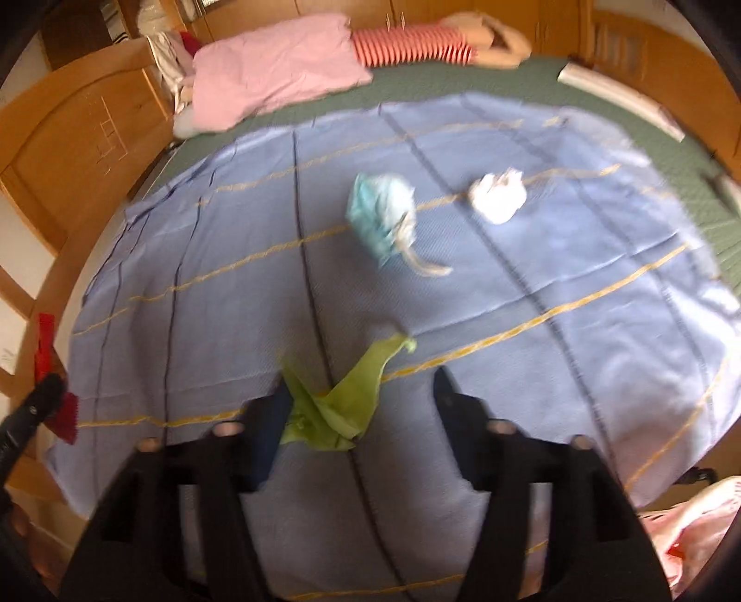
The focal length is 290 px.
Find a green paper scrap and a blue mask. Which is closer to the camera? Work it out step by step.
Green paper scrap: pixel (343, 398), depth ≈ 18.0 cm
Blue mask: pixel (381, 213), depth ≈ 24.2 cm
Compare the depths: 18.0 < 24.2
Closer to the camera: green paper scrap
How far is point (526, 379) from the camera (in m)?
0.17
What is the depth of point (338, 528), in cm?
13.8
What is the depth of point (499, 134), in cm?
33.5
